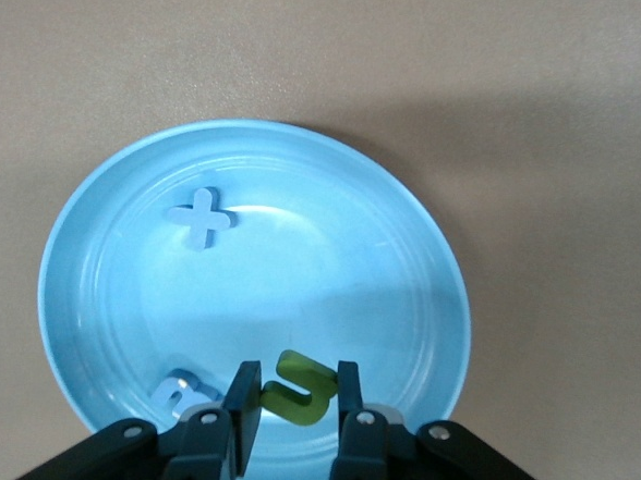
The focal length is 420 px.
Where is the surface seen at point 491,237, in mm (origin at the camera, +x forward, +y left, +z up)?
(198, -81, 1)

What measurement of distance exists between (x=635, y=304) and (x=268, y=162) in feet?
0.616

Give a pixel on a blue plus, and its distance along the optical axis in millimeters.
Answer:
[201, 217], 195 millimeters

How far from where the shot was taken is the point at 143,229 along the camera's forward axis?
7.95 inches

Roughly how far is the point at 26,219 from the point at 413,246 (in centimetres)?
19.2

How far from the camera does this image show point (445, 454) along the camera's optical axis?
10.0 cm

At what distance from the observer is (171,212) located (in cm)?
19.6

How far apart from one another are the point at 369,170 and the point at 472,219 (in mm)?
61

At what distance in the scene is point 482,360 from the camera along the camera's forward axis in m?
0.216

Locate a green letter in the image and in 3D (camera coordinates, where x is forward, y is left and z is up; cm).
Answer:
(318, 386), at (14.9, 0.1, -5.2)

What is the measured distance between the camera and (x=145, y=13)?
183mm

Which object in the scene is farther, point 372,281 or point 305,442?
point 305,442

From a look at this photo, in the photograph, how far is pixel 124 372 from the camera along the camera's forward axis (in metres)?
0.223

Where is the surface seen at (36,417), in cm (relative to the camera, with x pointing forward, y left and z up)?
(24.8, 16.7, -10.5)

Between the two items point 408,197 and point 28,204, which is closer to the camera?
point 408,197

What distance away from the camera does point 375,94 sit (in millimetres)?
185

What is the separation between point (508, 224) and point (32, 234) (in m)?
0.236

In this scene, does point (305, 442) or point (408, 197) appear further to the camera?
point (305, 442)

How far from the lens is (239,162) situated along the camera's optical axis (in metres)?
0.188
